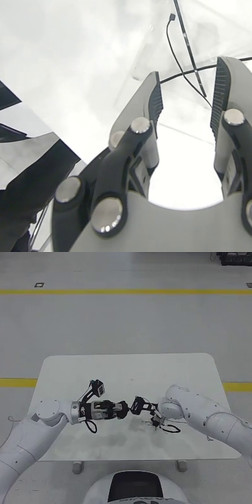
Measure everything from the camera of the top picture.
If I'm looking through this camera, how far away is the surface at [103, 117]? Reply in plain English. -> Along the camera's viewing axis, the surface at [103, 117] is 0.224 m out.
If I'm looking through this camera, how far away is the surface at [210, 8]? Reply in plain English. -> Along the camera's viewing axis, the surface at [210, 8] is 0.128 m out.
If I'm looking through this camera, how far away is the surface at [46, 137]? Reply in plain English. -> Along the camera's viewing axis, the surface at [46, 137] is 1.347 m out.
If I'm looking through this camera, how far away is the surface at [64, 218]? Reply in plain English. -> Along the camera's viewing axis, the surface at [64, 218] is 0.080 m out.
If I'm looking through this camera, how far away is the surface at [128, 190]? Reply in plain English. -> Along the camera's viewing axis, the surface at [128, 190] is 0.076 m out.
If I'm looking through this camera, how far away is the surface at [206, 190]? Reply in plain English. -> Along the camera's viewing axis, the surface at [206, 190] is 0.274 m out.
